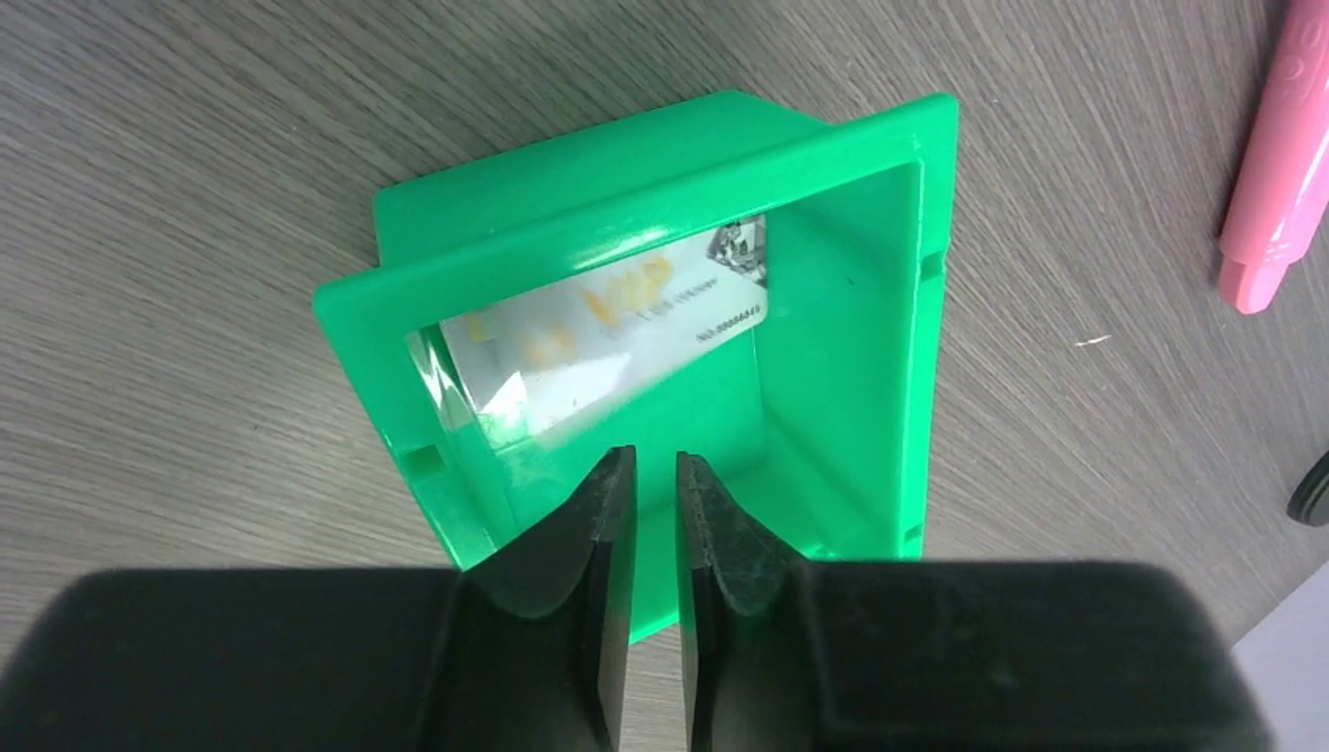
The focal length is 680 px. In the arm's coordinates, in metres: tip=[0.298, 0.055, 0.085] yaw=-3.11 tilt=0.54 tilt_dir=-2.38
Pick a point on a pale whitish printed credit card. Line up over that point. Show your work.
Pale whitish printed credit card: at (569, 345)
Spot straight below the gripper: (577, 359)
Error right in the picture ≈ -0.002 m
Error up in the picture ≈ 0.005 m
Picture right, in the arm's axes = (cos(yaw), sin(yaw)) = (cos(-3.11), sin(-3.11)) = (-1.000, -0.032)
Picture up, in the arm's axes = (-sin(yaw), cos(yaw)) = (0.032, -1.000)
Move = error right × picture right + error up × picture up = -0.002 × (-1.000, -0.032) + 0.005 × (0.032, -1.000) = (0.002, -0.005) m
New position = tip + move = (0.298, 0.055) + (0.002, -0.005) = (0.300, 0.050) m
Length of the move = √(0.002² + (-0.005)²) = 0.005 m
Lined up already (within 0.02 m)? 0.005 < 0.02, so yes
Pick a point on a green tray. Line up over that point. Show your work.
Green tray: at (800, 406)
Spot straight below the gripper: (577, 359)
Error right in the picture ≈ 0.071 m
Error up in the picture ≈ -0.028 m
Picture right, in the arm's axes = (cos(yaw), sin(yaw)) = (cos(-3.11), sin(-3.11)) = (-1.000, -0.032)
Picture up, in the arm's axes = (-sin(yaw), cos(yaw)) = (0.032, -1.000)
Move = error right × picture right + error up × picture up = 0.071 × (-1.000, -0.032) + (-0.028) × (0.032, -1.000) = (-0.072, 0.026) m
New position = tip + move = (0.298, 0.055) + (-0.072, 0.026) = (0.226, 0.081) m
Length of the move = √((-0.072)² + 0.026²) = 0.077 m
Lined up already (within 0.02 m)? 0.077 ≥ 0.02, so no
